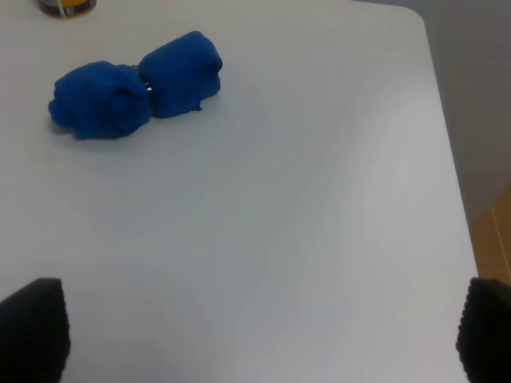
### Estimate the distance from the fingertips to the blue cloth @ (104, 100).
Approx. 13.9 inches

